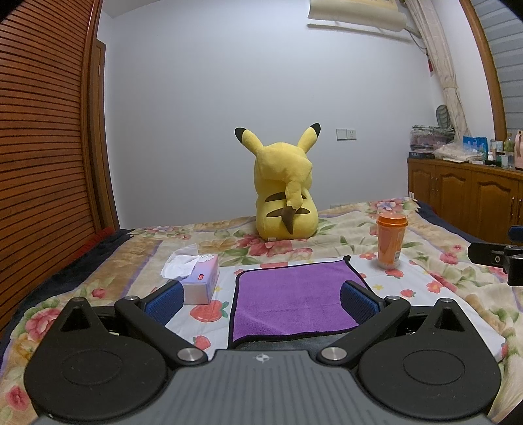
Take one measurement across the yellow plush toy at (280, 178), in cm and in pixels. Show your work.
Actual size ≈ 35.6 cm
Opposite edges: (278, 142), (284, 239)
Size in pixels = sqrt((284 - 278)^2 + (239 - 142)^2) = 97 px
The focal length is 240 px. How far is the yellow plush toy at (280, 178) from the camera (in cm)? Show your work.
Depth = focal length * actual size / size in pixels = 240 * 35.6 / 97 = 88.1 cm
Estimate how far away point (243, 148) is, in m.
1.781
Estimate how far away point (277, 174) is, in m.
0.820
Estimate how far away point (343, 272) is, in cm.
56.8
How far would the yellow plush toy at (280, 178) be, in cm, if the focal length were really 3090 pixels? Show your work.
Depth = focal length * actual size / size in pixels = 3090 * 35.6 / 97 = 1134.1 cm
